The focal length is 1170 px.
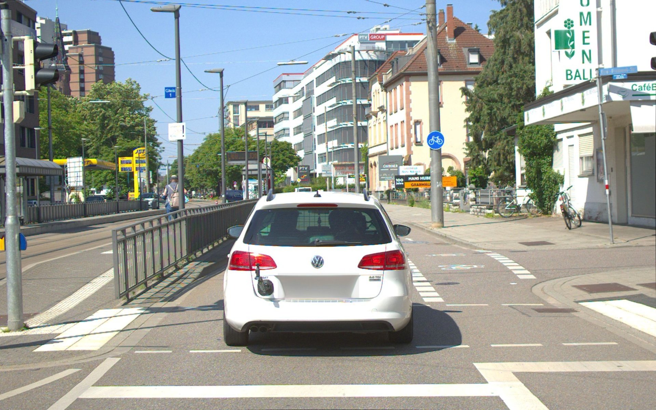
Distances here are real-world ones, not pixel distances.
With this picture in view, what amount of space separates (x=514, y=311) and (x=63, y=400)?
275 inches

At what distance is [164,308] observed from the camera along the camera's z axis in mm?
14291

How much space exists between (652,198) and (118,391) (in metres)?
24.5

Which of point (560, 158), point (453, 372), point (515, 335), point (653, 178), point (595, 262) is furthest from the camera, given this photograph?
point (560, 158)

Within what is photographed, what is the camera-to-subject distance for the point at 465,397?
27.3 ft

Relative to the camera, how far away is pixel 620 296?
14.9 metres

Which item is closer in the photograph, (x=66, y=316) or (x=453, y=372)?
(x=453, y=372)

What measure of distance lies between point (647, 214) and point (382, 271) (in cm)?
2281

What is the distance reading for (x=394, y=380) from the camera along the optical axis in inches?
359

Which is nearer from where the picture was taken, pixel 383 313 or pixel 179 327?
pixel 383 313

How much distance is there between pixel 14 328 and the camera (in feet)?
42.5

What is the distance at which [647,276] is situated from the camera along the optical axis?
16.8 metres

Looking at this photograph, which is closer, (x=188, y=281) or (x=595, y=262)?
(x=188, y=281)

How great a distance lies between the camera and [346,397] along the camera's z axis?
27.5ft

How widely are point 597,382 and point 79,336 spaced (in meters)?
5.53

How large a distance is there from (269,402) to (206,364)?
199 centimetres

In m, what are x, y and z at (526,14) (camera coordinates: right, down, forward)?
(10.98, -10.12, 63.99)

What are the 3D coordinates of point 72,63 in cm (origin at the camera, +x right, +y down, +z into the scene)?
(-287, -154, 1324)

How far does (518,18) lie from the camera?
6492 centimetres

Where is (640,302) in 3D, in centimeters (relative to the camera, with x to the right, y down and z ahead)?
(390, 125, 1450)

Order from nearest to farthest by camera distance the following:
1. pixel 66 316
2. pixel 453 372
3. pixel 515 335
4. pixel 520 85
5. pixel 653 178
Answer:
pixel 453 372
pixel 515 335
pixel 66 316
pixel 653 178
pixel 520 85

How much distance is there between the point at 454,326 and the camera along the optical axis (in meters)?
12.6

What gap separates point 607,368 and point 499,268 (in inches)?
383
